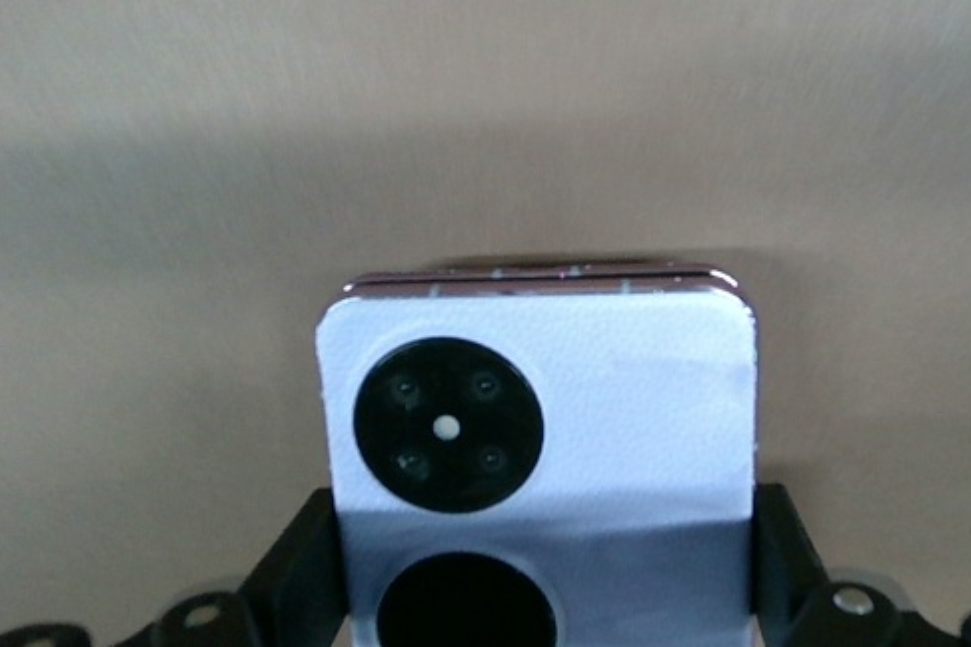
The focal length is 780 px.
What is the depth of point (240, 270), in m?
0.150
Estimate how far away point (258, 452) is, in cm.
15.7
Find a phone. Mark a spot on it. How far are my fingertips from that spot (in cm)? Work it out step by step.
Where the fingertips would meet: pixel (551, 508), depth ≈ 16.4 cm
Phone: pixel (542, 424), depth ≈ 12.4 cm
Ahead = object depth - fingertip depth = 12.4 - 16.4 = -4.0 cm
Right of the fingertips ≈ 0.1 cm
Down from the fingertips ≈ -2.8 cm
Straight-line distance = √(ahead² + right² + down²) = √((-4.0)² + 0.1² + (-2.8)²) = 4.9 cm
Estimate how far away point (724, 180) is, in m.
0.144
